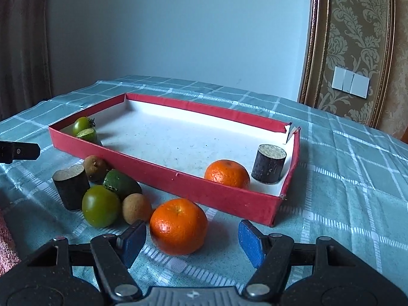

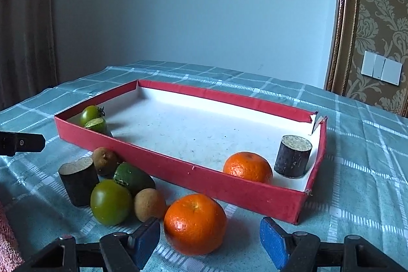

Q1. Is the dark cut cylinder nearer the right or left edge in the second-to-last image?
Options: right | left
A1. left

